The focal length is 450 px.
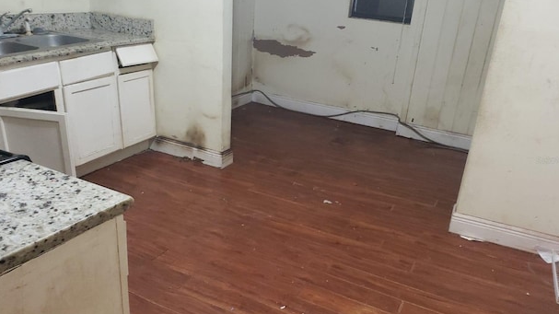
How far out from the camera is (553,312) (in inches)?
82.4

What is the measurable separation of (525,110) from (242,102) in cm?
315

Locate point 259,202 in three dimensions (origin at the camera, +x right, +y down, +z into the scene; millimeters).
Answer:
(-132, 294, 2911)

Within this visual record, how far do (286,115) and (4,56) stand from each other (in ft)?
9.17

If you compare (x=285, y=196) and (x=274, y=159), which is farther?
(x=274, y=159)

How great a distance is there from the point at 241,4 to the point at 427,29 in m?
1.88

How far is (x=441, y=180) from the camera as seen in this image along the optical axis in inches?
133

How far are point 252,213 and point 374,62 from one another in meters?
2.26

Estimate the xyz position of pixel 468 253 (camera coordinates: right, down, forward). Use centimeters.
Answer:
(105, 54, 251)

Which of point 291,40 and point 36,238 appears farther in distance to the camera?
point 291,40

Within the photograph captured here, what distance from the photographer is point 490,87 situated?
2.39 metres

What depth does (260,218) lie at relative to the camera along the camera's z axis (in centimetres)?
272

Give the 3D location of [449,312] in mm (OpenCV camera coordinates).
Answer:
(777, 710, 2044)

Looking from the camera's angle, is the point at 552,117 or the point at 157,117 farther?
the point at 157,117

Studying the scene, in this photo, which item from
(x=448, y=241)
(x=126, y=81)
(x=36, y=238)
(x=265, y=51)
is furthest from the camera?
(x=265, y=51)

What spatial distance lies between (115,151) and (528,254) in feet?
9.10

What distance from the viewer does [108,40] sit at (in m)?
3.01

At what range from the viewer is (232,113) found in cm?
467

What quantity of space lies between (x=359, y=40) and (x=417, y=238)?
92.4 inches

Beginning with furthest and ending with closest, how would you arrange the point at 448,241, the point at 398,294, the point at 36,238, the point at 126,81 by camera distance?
the point at 126,81 → the point at 448,241 → the point at 398,294 → the point at 36,238

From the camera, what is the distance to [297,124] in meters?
4.46

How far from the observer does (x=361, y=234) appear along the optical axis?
2.63 m

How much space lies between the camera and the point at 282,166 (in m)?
3.48
